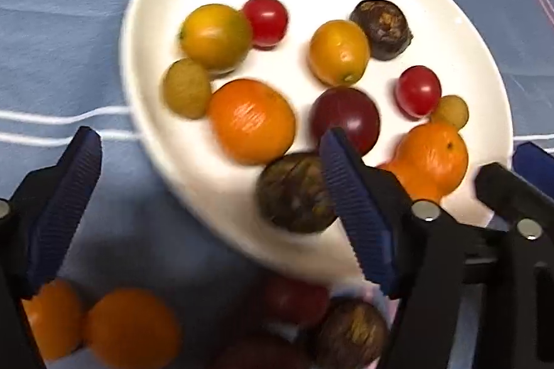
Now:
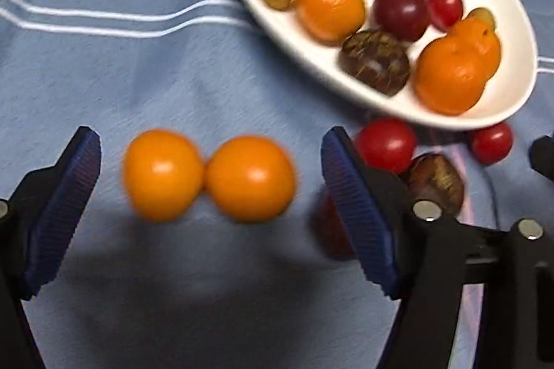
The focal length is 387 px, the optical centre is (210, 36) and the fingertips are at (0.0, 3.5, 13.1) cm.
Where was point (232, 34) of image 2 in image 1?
[131, 154]
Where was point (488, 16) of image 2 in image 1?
[459, 108]
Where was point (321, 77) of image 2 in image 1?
[219, 233]
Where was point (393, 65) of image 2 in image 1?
[317, 207]
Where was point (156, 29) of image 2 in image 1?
[53, 136]
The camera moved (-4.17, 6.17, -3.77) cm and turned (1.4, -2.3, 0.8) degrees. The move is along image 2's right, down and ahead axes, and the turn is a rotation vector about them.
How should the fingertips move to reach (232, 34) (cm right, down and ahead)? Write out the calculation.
Same point in image 1: (131, 154)
Lens distortion: small
With the camera's turn undone = (131, 154) rotated by (-1.4, 2.3, -0.8) degrees = (148, 165)
Disparity in y = 165 - 34 = 131 px
Pixels from centre = 165 - 36 = 129 px
Depth = (focal length · move down - pixels from centre · move ahead) / disparity = (387 · 6.17 - 129 · (-3.77)) / 131 = (2387.79 - (-486.33)) / 131 = 2874.12 / 131 = 21.9 cm
Right of the camera = (x - centre x) · depth / focal length = (232 - 210) · 21.9 / 387 = 1.2 cm
Down from the camera = (y - centre y) · depth / focal length = (34 - 36) · 21.9 / 387 = -0.1 cm
From the fingertips = (right, down, depth) - fingertips = (1.2, -0.1, 21.9) - (0.0, 3.5, 13.1) = (1.2, -3.6, 8.8) cm
Between the fingers? no
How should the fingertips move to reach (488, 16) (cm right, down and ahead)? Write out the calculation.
Same point in image 1: (459, 108)
Lens distortion: too large to triangulate
Depth ≈ 23.3 cm
Right of the camera ≈ 20.7 cm
Down from the camera ≈ -1.5 cm
From the fingertips = (right, down, depth) - fingertips = (20.7, -1.5, 23.3) - (0.0, 3.5, 13.1) = (20.7, -5.0, 10.2) cm
Between the fingers? no
